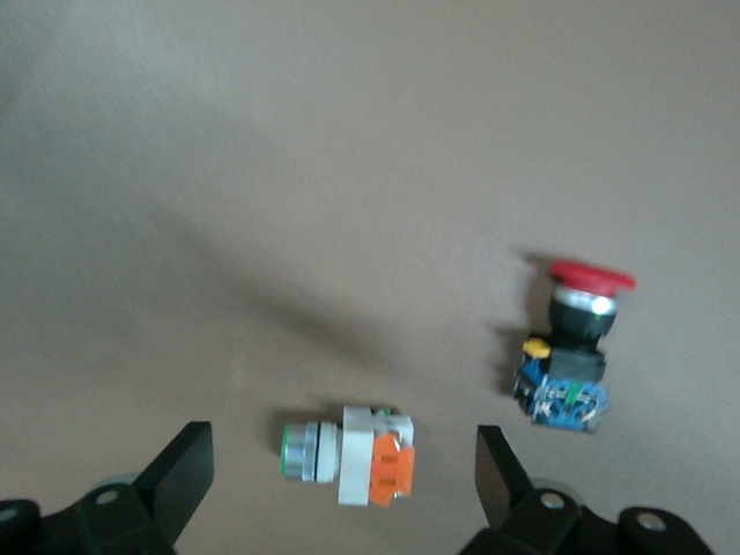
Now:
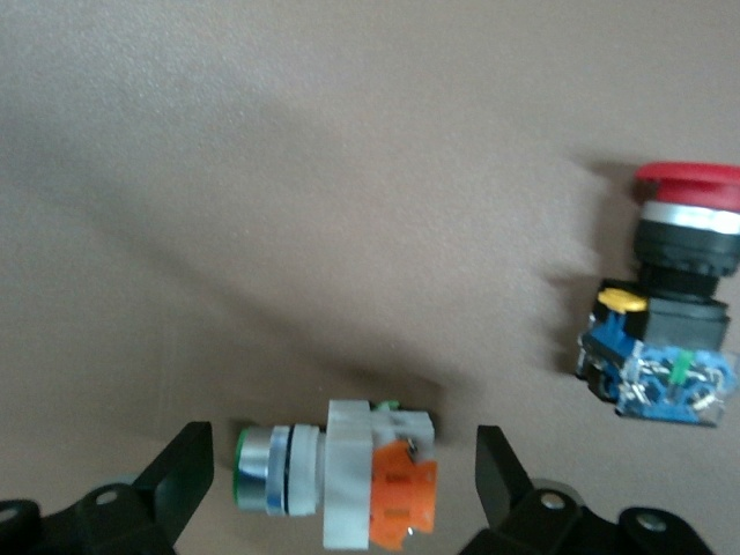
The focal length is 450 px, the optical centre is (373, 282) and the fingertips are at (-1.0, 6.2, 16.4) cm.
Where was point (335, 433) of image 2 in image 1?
[348, 428]
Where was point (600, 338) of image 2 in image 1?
[526, 372]
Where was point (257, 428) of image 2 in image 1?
[295, 423]
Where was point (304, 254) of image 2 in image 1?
[332, 304]
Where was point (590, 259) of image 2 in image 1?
[522, 319]
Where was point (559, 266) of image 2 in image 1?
[501, 322]
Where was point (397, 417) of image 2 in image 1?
[389, 420]
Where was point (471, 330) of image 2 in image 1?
[441, 360]
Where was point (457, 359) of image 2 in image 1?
[432, 379]
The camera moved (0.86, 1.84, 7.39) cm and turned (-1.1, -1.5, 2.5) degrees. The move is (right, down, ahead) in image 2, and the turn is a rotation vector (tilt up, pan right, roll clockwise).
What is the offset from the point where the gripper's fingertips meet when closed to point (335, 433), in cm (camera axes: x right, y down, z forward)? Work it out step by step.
Match in image 1: (348, 428)
Lens distortion: small
With the camera's turn undone = (348, 428) rotated by (1.1, 1.5, -2.5) degrees = (366, 419)
Shift in x = 366 − 335 = 31 px
Pixels from centre = 366 − 373 = -7 px
Depth = (focal length × move right − pixels from centre × move ahead) / shift = (450 × 0.86 − (-7) × 7.39) / 31 = (387 − (-51.73)) / 31 = 438.73 / 31 = 14.2 cm
Right of the camera = (x − centre x) × depth / focal length = (335 − 373) × 14.2 / 450 = -1.2 cm
Down from the camera = (y − centre y) × depth / focal length = (433 − 282) × 14.2 / 450 = 4.8 cm
From the fingertips = (right, down, depth) − fingertips = (-1.2, 4.8, 14.2) − (-1.0, 6.2, 16.4) = (-0.2, -1.4, -2.2) cm
Would closing now pinch that exact spot? maybe
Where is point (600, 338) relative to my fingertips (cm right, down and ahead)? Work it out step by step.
Match in image 1: (526, 372)
Lens distortion: small
With the camera's turn undone = (526, 372) rotated by (1.1, 1.5, -2.5) degrees = (542, 357)
Shift in x = 542 − 600 = -58 px
Pixels from centre = 542 − 373 = 169 px
Depth = (focal length × move right − pixels from centre × move ahead) / shift = (450 × 0.86 − 169 × 7.39) / (-58) = (387 − 1248.91) / (-58) = -861.91 / (-58) = 14.9 cm
Right of the camera = (x − centre x) × depth / focal length = (600 − 373) × 14.9 / 450 = 7.5 cm
Down from the camera = (y − centre y) × depth / focal length = (338 − 282) × 14.9 / 450 = 1.9 cm
From the fingertips = (right, down, depth) − fingertips = (7.5, 1.9, 14.9) − (-1.0, 6.2, 16.4) = (8.5, -4.3, -1.5) cm
Would closing now pinch that exact spot? no
